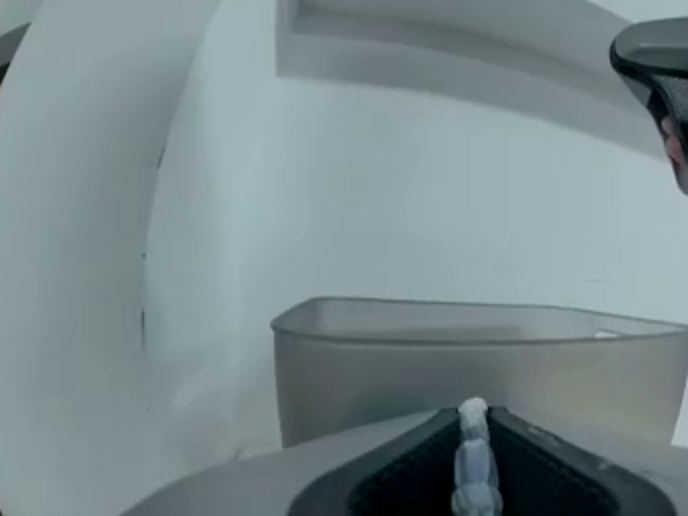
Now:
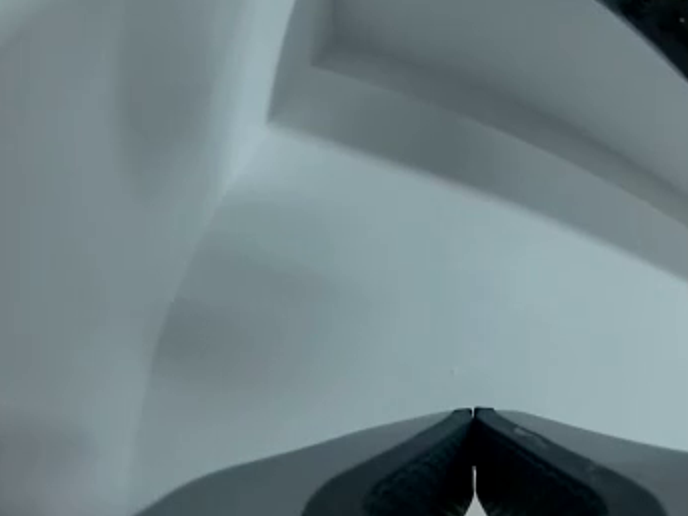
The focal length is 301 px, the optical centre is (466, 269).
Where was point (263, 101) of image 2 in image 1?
[271, 63]
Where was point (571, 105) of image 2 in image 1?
[464, 19]
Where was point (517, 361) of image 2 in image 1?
[441, 178]
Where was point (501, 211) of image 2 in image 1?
[423, 97]
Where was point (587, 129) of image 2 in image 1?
[482, 32]
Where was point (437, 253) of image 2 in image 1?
[386, 126]
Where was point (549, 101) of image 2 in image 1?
[449, 19]
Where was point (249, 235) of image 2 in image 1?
[283, 136]
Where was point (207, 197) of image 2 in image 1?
[257, 121]
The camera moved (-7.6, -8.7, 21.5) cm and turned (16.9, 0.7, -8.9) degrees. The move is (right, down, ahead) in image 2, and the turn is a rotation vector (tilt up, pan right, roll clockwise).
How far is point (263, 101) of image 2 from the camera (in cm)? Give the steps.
In image 1: (271, 63)
Lens distortion: too large to triangulate
Depth by eye ≈ 21.1 cm
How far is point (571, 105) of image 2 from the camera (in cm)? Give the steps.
In image 1: (464, 19)
Lens distortion: too large to triangulate
Depth by eye ≈ 31.8 cm
